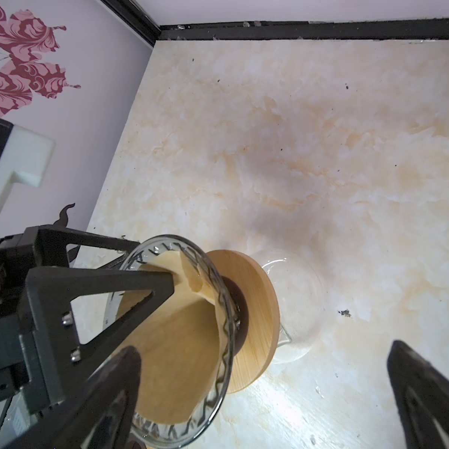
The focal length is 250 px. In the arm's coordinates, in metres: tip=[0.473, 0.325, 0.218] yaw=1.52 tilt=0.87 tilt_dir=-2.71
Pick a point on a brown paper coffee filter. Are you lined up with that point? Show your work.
Brown paper coffee filter: at (179, 342)
Where the gripper would land if lowered vertically: (351, 312)
Gap right in the image ≈ -0.102 m
Gap up in the image ≈ -0.012 m
Image right, in the arm's axes = (cos(yaw), sin(yaw)) = (cos(1.52), sin(1.52)) = (0.051, 0.999)
Image up, in the arm's axes = (-sin(yaw), cos(yaw)) = (-0.999, 0.051)
Move = gap right × image right + gap up × image up = -0.102 × (0.051, 0.999) + (-0.012) × (-0.999, 0.051) = (0.007, -0.103) m
Goal = tip + move = (0.473, 0.325) + (0.007, -0.103) = (0.480, 0.222) m
Distance to move = √(0.007² + (-0.103)²) = 0.103 m
Lined up (within 0.02 m)? 0.103 ≥ 0.02, so no
